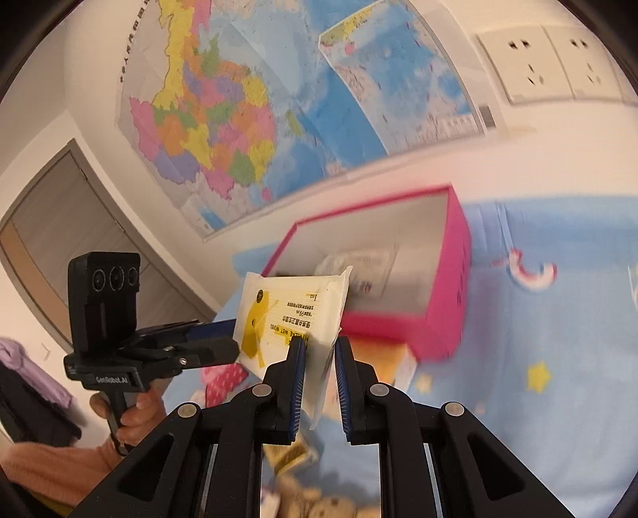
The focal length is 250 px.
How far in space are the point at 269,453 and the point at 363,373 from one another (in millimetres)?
216

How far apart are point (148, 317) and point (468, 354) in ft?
5.272

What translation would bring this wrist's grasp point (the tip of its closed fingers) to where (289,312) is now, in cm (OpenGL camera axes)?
(-2.0, 1.7, -1.9)

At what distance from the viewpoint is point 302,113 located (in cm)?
29.0

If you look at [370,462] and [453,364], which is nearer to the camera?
[370,462]

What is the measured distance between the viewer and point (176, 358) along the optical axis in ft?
0.438

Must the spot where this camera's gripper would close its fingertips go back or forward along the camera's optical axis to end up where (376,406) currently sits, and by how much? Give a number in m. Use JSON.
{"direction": "back", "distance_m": 0.056}

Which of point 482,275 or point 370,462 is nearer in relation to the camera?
point 370,462

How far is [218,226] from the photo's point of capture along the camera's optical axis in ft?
2.274

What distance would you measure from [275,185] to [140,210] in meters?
1.156

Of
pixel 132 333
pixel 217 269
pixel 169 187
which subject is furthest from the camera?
pixel 217 269

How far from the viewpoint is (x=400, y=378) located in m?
0.204

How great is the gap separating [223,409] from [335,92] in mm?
336

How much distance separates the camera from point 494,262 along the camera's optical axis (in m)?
0.252

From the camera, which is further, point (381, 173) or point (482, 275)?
point (381, 173)

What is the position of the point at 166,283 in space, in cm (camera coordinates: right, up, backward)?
(-98.1, -1.5, -133.7)

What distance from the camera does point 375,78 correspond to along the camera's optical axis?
0.685 feet

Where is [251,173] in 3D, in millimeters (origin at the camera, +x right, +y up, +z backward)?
(-137, 213, -440)

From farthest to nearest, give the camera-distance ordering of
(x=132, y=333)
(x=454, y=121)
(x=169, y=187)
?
(x=169, y=187)
(x=454, y=121)
(x=132, y=333)

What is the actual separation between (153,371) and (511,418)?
271 millimetres

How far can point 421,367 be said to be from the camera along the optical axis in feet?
0.757

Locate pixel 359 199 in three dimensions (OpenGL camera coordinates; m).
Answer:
(0.062, 0.128, -0.373)

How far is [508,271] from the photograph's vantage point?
0.750 ft

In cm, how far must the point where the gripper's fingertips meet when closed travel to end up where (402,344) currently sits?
11.1

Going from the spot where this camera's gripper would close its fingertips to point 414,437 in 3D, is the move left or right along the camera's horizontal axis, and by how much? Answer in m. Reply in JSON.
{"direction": "right", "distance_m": 0.025}

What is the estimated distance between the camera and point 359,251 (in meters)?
0.407

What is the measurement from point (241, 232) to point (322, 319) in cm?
59.0
